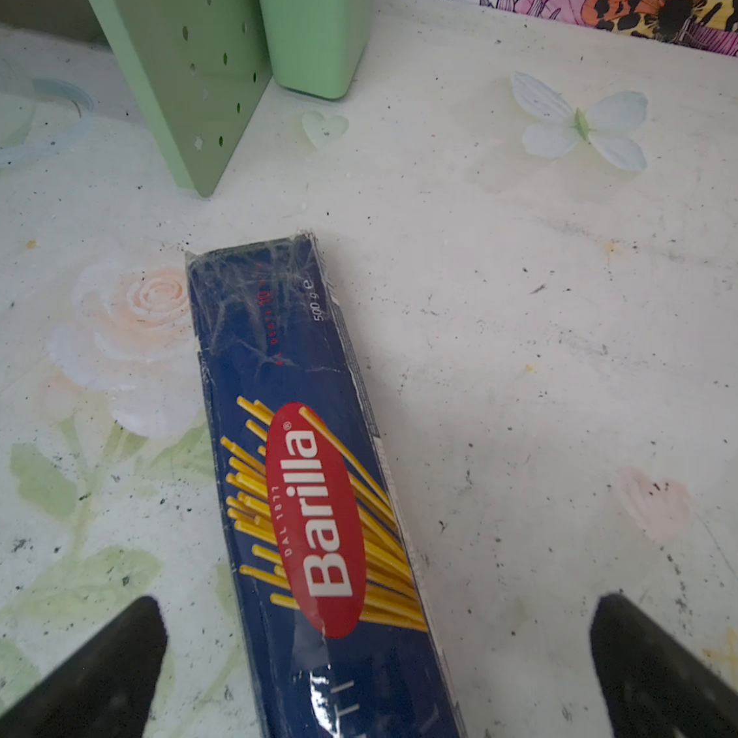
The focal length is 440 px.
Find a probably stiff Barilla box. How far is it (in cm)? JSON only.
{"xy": [336, 628], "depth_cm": 15.4}
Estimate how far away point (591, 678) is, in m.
0.189
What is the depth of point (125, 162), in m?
0.289
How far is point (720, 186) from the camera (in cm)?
30.4
